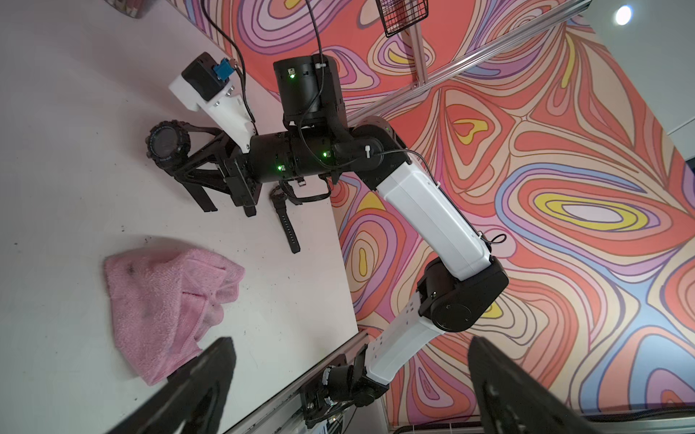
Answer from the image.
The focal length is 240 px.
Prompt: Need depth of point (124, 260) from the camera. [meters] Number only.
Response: 0.284

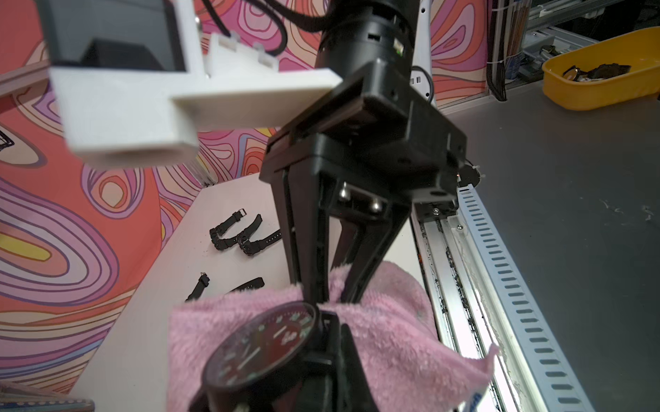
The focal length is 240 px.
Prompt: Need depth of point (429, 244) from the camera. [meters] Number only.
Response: 0.418

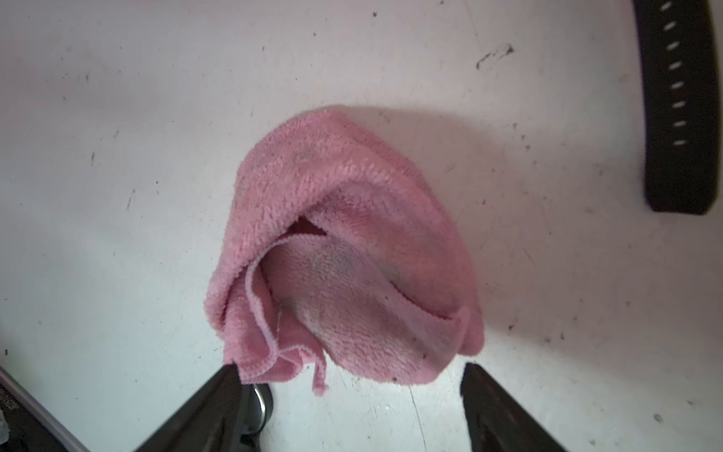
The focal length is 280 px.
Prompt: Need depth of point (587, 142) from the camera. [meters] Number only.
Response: 0.125

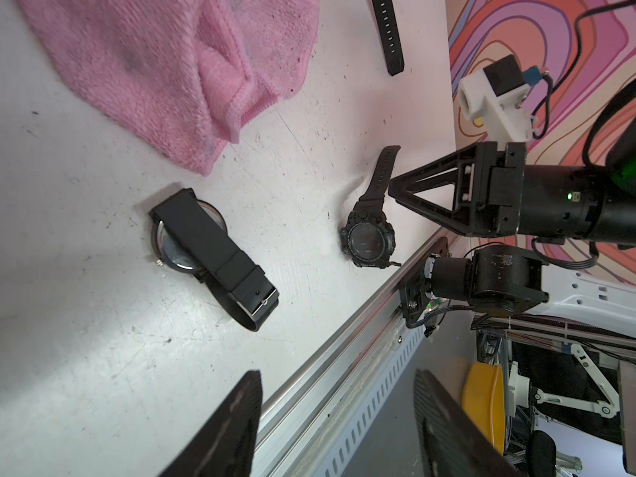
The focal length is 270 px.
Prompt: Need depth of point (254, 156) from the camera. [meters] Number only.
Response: 0.194

